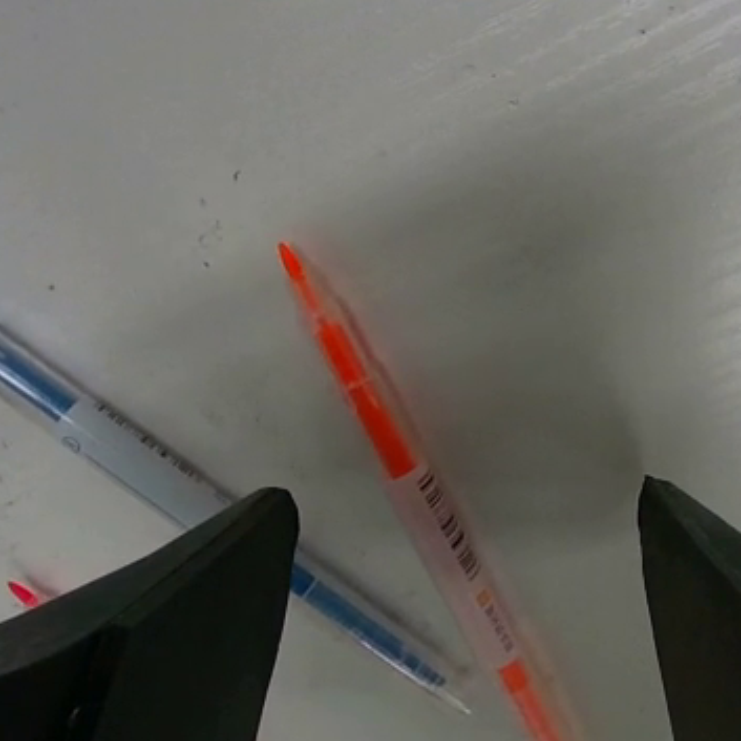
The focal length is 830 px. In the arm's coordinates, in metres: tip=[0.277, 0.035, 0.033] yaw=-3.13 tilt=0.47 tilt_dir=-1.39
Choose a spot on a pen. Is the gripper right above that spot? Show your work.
Pen: pixel (418, 494)
Spot straight below the gripper: (472, 474)
Error right in the image: about -0.009 m
Error up in the image: about -0.003 m
Image right, in the arm's axes = (cos(yaw), sin(yaw)) = (cos(-3.13), sin(-3.13)) = (-1.000, -0.012)
Image up, in the arm's axes = (-sin(yaw), cos(yaw)) = (0.012, -1.000)
Move = error right * image right + error up * image up = -0.009 * (-1.000, -0.012) + (-0.003) * (0.012, -1.000) = (0.009, 0.003) m
New position = tip + move = (0.277, 0.035) + (0.009, 0.003) = (0.286, 0.038) m
Length of the move = sqrt(0.009^2 + 0.003^2) = 0.009 m
Lined up (within 0.02 m)? 0.009 < 0.02, so yes
